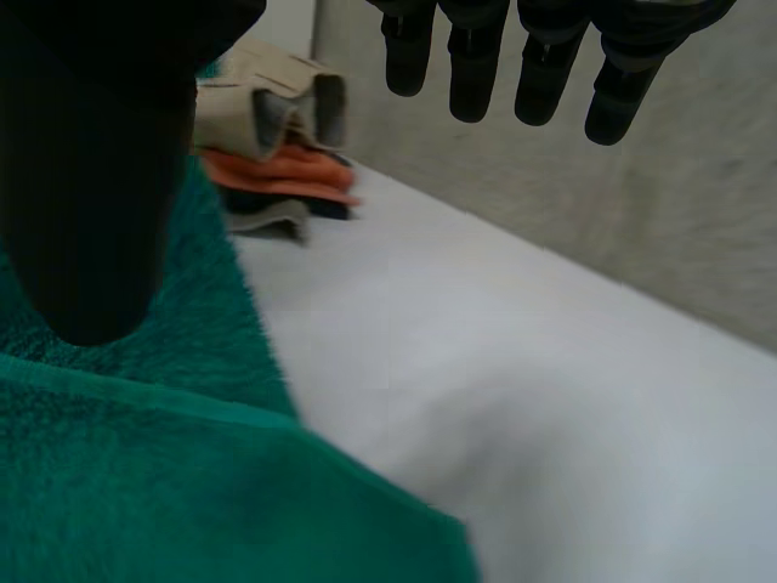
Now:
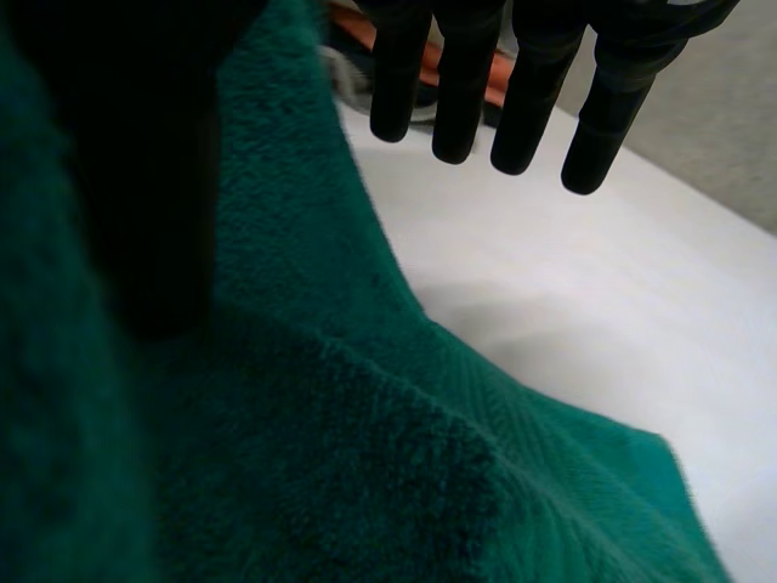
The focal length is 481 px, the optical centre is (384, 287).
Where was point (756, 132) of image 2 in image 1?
[543, 184]
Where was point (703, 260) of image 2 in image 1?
[514, 304]
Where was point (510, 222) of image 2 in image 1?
[337, 312]
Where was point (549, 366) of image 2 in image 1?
[364, 446]
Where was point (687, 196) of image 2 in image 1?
[506, 243]
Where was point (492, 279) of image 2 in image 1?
[315, 375]
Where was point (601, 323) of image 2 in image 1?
[415, 391]
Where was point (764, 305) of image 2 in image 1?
[562, 333]
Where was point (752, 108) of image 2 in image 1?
[535, 165]
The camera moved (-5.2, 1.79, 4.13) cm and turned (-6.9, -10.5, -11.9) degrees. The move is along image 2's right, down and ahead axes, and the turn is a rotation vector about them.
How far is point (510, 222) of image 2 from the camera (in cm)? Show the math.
In image 1: (337, 312)
Lens distortion: small
Without the rotation = (337, 312) rotated by (6.9, 10.5, 11.9) degrees = (427, 253)
Parallax in x = 427 - 510 = -83 px
Pixels from centre = 427 - 384 = 43 px
Depth = (focal length * move right - pixels from centre * move ahead) / parallax = (481 * (-5.2) - 43 * 4.13) / (-83) = (-2501.2 - 177.59) / (-83) = -2678.79 / (-83) = 32.3 cm
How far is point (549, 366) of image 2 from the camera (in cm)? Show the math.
In image 1: (364, 446)
Lens distortion: small
Without the rotation = (364, 446) rotated by (6.9, 10.5, 11.9) degrees = (426, 386)
Parallax in x = 426 - 549 = -123 px
Pixels from centre = 426 - 384 = 42 px
Depth = (focal length * move right - pixels from centre * move ahead) / parallax = (481 * (-5.2) - 42 * 4.13) / (-123) = (-2501.2 - 173.46) / (-123) = -2674.66 / (-123) = 21.7 cm
